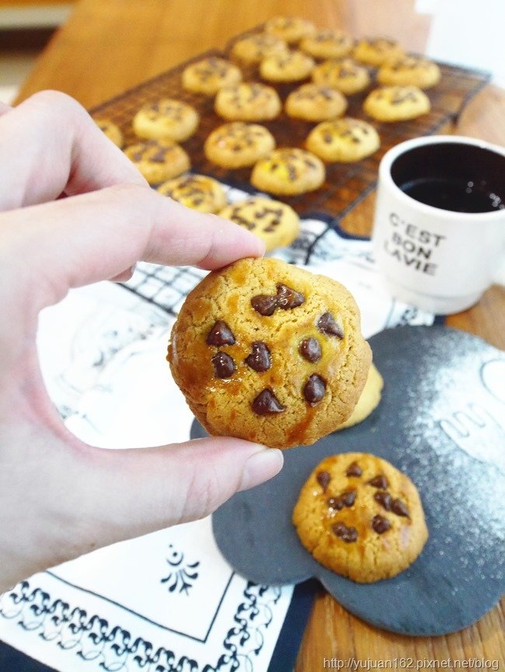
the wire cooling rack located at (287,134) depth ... 62.1 cm
